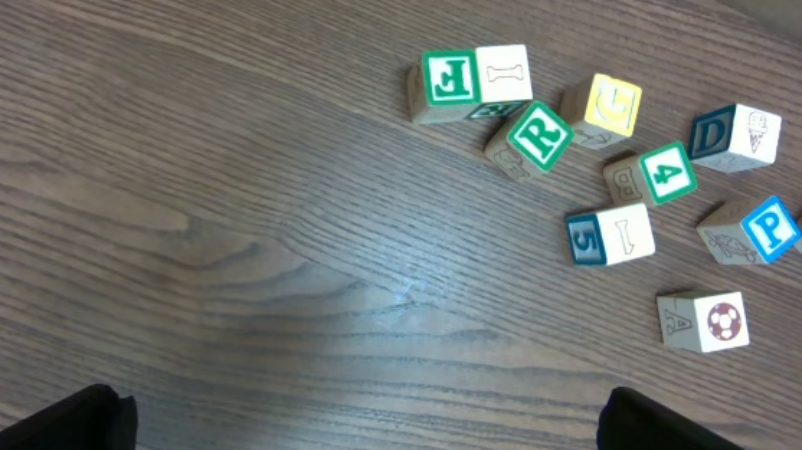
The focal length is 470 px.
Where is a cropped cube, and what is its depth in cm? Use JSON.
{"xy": [733, 132], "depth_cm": 26.8}
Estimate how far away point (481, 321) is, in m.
0.273
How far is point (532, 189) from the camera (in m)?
0.282
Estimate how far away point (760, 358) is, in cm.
29.8
